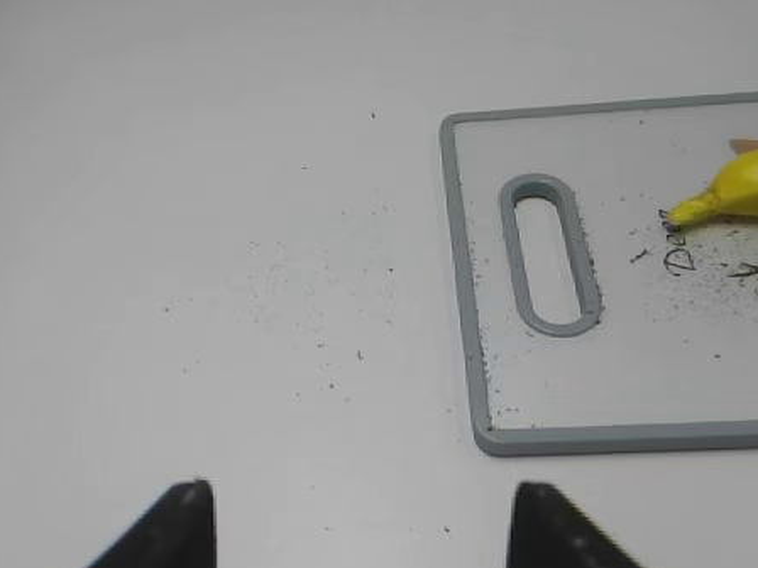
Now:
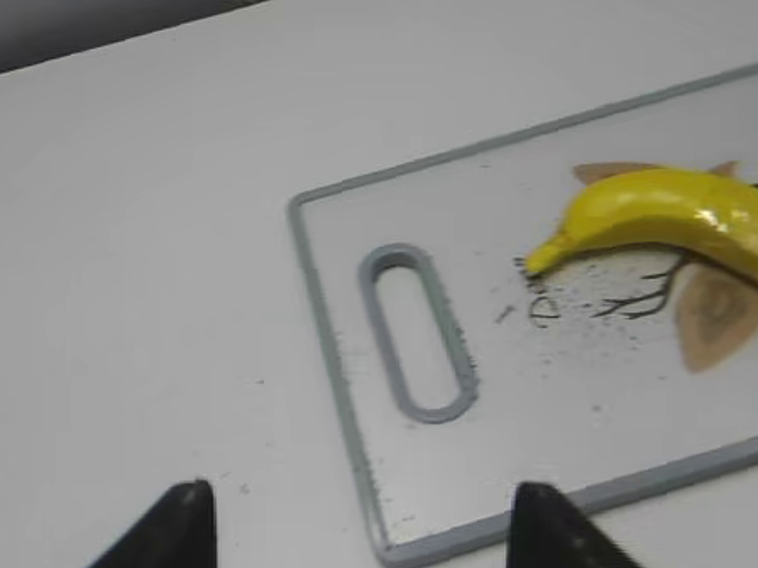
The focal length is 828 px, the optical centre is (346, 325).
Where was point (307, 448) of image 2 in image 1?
[423, 335]
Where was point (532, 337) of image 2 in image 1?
[664, 282]
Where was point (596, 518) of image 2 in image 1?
[697, 454]
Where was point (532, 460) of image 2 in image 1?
[645, 390]
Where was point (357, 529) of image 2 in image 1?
[460, 414]
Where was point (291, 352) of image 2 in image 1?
[423, 250]
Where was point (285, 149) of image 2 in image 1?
[447, 73]
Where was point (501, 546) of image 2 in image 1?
[598, 459]
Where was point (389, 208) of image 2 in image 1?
[541, 143]
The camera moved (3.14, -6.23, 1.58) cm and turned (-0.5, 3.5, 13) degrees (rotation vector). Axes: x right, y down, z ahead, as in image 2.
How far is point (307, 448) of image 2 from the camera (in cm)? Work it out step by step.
Same point in image 1: (423, 335)
Lens distortion: small
Without the rotation = (423, 335) rotated by (0.5, -3.5, -13) degrees = (372, 316)
Parallax in y = 316 - 448 = -132 px
Pixels from centre = 316 - 325 = -9 px
Depth = (focal length × move down - pixels from centre × move ahead) / parallax = (828 × (-6.23) - (-9) × 1.58) / (-132) = (-5158.44 - (-14.22)) / (-132) = -5144.22 / (-132) = 39.0 cm
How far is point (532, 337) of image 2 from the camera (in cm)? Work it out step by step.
Same point in image 1: (664, 282)
Lens distortion: small
Without the rotation = (664, 282) rotated by (0.5, -3.5, -13) degrees = (590, 212)
Parallax in y = 212 - 337 = -125 px
Pixels from centre = 212 - 325 = -113 px
Depth = (focal length × move down - pixels from centre × move ahead) / parallax = (828 × (-6.23) - (-113) × 1.58) / (-125) = (-5158.44 - (-178.54)) / (-125) = -4979.9 / (-125) = 39.8 cm
